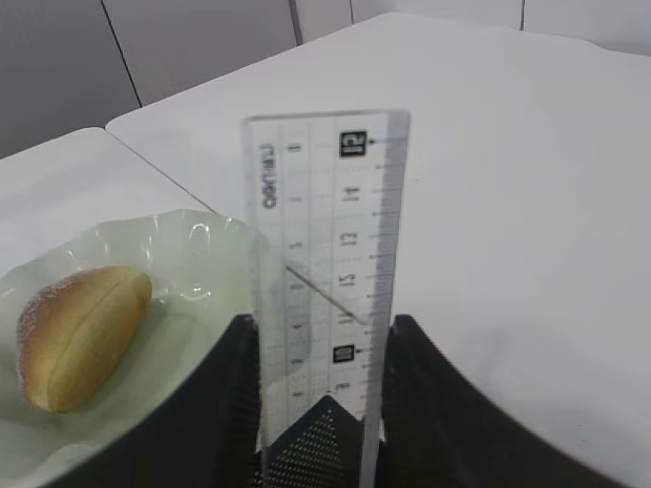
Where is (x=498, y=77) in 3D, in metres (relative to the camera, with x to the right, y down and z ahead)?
(0.228, -0.221, 0.676)

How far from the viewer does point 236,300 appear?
0.387m

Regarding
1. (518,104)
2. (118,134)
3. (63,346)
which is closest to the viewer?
(63,346)

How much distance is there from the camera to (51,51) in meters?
1.064

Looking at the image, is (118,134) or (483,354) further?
(118,134)

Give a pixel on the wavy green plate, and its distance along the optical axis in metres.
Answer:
[196, 293], 0.410 metres

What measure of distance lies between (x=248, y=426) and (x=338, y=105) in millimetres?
624

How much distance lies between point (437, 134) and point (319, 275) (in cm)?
50.0

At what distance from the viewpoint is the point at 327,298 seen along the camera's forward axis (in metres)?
0.114

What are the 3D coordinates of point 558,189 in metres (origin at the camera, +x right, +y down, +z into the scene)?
(0.209, -0.049, 0.464)

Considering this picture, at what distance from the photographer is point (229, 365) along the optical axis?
0.094m

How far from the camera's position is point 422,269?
1.338ft

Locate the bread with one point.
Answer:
(78,335)

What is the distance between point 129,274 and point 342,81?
482 millimetres

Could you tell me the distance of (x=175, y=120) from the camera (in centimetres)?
72.4

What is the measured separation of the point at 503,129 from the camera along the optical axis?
0.563 metres

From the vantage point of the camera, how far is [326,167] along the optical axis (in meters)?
0.101

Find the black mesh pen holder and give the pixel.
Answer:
[315, 450]

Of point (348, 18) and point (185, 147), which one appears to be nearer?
point (185, 147)

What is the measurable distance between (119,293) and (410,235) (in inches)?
9.24

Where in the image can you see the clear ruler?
[324,252]
